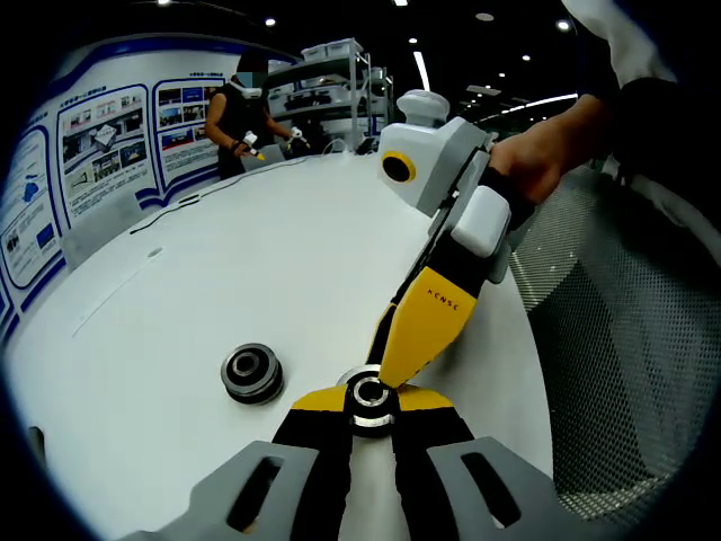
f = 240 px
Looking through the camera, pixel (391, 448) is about 10.7 cm away.
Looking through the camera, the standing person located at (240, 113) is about 100.7 cm away.
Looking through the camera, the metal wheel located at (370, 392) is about 12.4 cm away.
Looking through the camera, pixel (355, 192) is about 53.2 cm away.
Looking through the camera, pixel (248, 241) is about 33.5 cm away.
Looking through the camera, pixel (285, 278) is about 24.9 cm away.
